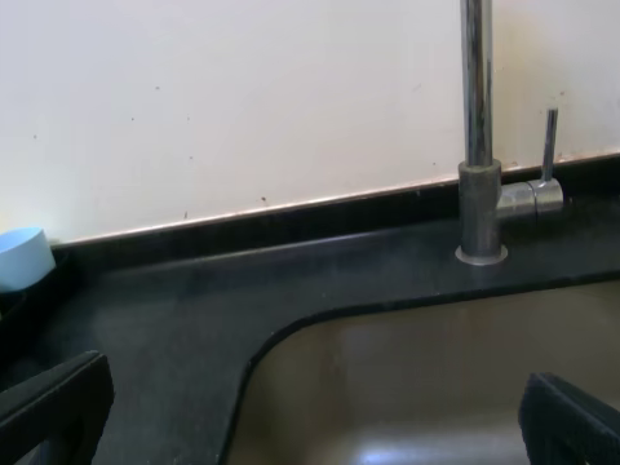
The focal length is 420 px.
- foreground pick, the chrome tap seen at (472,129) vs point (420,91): The chrome tap seen at (472,129)
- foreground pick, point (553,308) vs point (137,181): Point (553,308)
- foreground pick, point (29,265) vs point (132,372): Point (132,372)
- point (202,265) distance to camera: 52 centimetres
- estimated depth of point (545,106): 47 centimetres
